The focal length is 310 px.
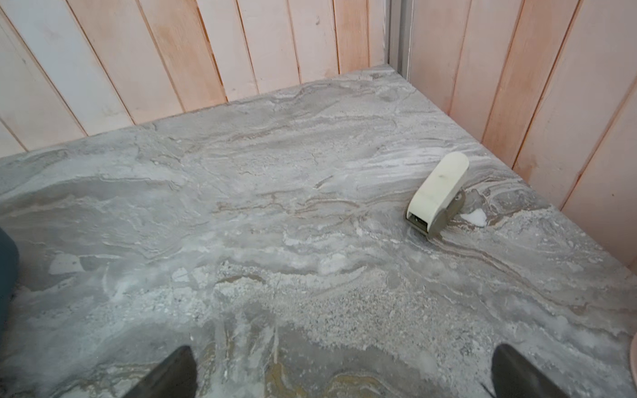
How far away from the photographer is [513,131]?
1.063ft

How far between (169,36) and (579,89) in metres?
0.474

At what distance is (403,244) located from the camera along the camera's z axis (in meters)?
0.259

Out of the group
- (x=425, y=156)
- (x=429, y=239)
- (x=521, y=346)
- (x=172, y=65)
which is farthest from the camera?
(x=172, y=65)

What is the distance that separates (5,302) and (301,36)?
0.421m

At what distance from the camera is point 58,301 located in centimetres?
26.9

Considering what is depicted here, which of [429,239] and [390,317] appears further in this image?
[429,239]

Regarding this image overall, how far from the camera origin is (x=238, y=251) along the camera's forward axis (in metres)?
0.277

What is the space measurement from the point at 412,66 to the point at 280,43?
0.216 m

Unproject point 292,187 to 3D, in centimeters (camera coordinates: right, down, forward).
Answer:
(-2.6, -1.2, 32.7)

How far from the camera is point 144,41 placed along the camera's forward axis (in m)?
0.418

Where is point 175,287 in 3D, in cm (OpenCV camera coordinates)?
(-11.3, 6.7, 26.0)

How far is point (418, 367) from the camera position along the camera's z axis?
0.194m

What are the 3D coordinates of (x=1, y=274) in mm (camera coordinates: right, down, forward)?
(-243, 54, 261)

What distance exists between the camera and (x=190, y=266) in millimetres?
274

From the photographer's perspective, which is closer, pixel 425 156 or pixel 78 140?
pixel 425 156

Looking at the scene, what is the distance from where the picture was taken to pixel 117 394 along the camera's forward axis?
0.212m

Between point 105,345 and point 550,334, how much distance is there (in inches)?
12.18

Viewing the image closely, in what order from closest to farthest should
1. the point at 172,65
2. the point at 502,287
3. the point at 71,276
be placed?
the point at 502,287, the point at 71,276, the point at 172,65

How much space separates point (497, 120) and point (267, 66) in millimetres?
334

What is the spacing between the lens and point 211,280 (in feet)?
0.856

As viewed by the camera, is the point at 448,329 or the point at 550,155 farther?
the point at 550,155

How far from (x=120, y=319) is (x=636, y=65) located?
42.5 centimetres
